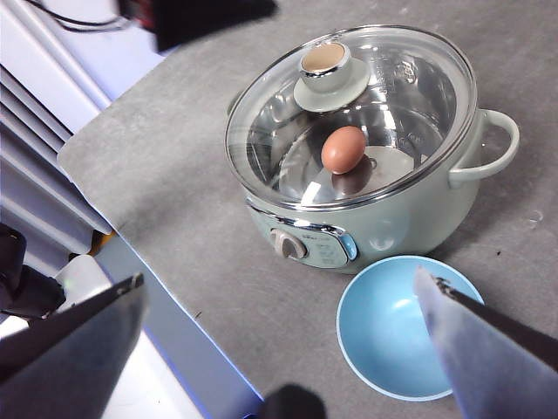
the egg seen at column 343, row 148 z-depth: 16 in.
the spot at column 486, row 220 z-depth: 16 in.
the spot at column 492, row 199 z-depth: 17 in.
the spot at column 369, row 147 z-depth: 19 in.
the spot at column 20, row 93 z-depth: 51 in.
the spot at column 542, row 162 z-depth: 17 in.
